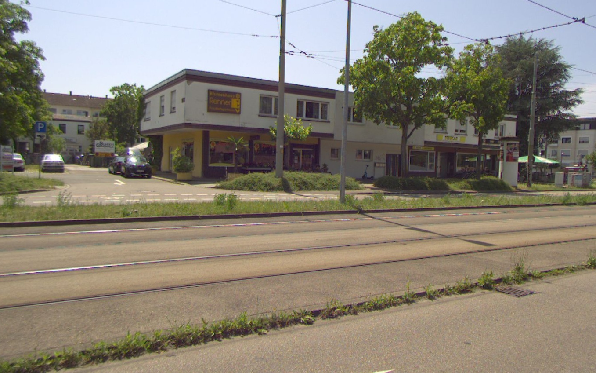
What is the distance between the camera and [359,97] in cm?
2983

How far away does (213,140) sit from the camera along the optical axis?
3710 centimetres

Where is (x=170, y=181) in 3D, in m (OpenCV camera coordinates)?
(-6.96, -0.30, 23.49)

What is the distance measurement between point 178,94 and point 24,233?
73.2ft

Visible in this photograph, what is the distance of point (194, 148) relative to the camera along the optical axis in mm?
32215

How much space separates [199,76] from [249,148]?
6851 millimetres

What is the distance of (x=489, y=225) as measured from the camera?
11.2 meters

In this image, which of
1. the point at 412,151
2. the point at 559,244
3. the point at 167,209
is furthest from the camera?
the point at 412,151

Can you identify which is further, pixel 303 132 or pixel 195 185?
pixel 303 132

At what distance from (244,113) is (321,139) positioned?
8255mm

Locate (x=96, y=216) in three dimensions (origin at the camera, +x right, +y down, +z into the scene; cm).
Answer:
(-450, 63, 962)

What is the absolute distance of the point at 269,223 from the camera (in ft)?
32.4

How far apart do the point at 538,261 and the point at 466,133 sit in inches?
1518

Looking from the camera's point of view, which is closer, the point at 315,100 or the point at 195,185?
the point at 195,185

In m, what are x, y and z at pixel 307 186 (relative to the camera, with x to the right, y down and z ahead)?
(0.50, 0.00, 23.57)

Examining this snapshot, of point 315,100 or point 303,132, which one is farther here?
point 315,100

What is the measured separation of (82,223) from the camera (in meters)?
8.89

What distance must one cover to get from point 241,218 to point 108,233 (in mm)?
3161

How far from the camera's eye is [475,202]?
16.7 meters

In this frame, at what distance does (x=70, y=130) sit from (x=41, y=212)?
71547mm

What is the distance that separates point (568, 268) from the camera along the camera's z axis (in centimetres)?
692

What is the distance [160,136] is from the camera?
40738 millimetres

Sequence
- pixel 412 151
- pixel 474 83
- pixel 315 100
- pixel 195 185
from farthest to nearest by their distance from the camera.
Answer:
pixel 412 151, pixel 315 100, pixel 474 83, pixel 195 185
